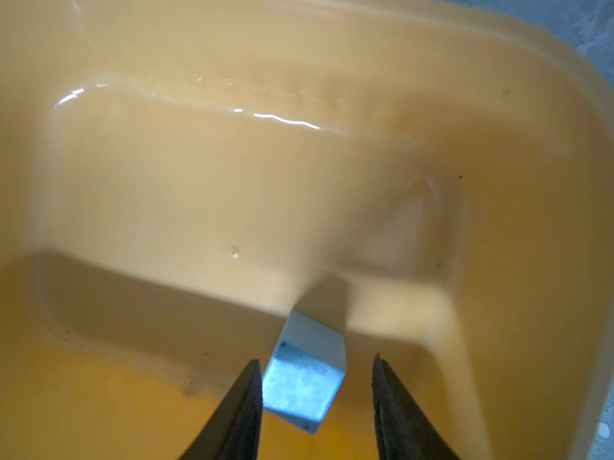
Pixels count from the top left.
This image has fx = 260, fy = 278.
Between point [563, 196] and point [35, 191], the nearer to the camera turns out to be point [563, 196].
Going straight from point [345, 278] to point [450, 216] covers six centimetres.
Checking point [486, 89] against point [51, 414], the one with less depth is point [486, 89].
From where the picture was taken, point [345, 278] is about thirteen centimetres away.
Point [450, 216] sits twelve centimetres from the camera.
